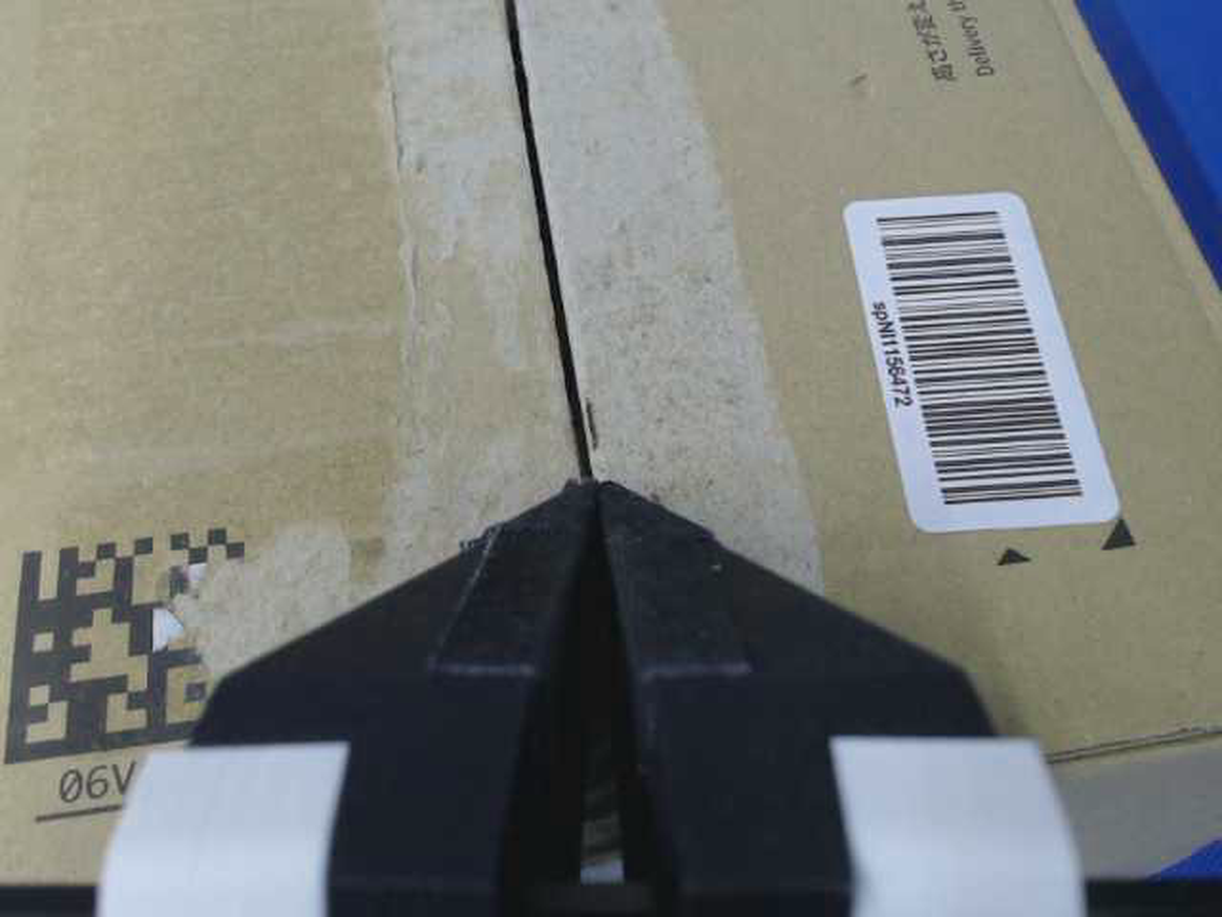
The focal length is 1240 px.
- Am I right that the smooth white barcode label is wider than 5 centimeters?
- no
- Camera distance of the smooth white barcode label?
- 18.1 centimeters
